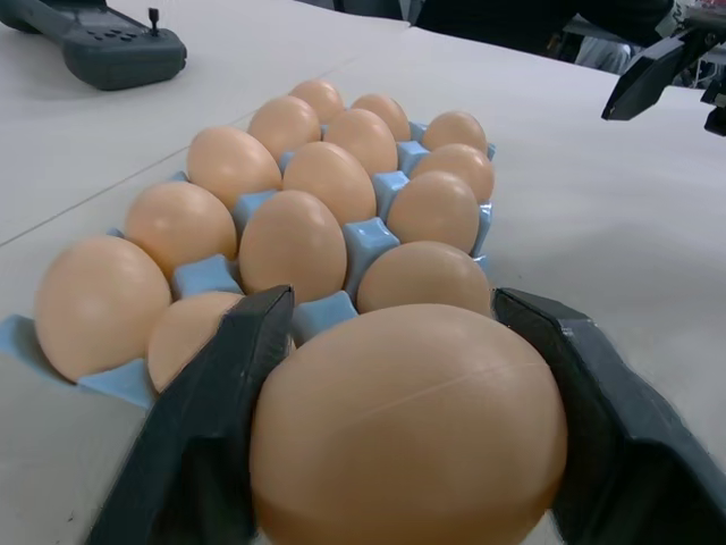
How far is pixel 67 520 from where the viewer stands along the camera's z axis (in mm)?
124

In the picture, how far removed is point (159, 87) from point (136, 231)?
0.897ft

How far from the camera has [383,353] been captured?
0.217 ft

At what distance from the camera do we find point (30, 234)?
21.2 cm

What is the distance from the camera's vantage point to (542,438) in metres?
0.063

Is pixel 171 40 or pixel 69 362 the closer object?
pixel 69 362

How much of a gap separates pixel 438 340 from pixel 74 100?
14.88 inches

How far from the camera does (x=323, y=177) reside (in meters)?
0.191

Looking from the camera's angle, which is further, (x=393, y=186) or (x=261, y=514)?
(x=393, y=186)

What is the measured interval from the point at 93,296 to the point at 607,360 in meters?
0.133

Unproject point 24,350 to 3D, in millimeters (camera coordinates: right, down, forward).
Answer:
(-102, 23, 133)

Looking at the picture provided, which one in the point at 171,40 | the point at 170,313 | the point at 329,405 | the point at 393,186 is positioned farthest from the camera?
the point at 171,40

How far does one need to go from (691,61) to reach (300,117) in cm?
19.8

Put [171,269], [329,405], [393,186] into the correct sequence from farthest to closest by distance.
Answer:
1. [393,186]
2. [171,269]
3. [329,405]

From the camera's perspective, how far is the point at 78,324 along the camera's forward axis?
5.14 inches

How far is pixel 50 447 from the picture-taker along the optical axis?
139mm

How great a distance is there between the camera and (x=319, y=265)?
0.158 m

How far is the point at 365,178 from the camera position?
200mm

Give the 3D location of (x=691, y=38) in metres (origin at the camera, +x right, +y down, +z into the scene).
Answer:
(0.159, -0.113, 0.211)

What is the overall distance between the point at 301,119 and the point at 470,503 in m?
0.216

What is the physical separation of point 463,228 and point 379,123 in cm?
8.4

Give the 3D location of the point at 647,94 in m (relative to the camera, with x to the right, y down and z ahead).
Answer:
(0.145, -0.091, 0.223)

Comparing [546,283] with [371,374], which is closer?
[371,374]
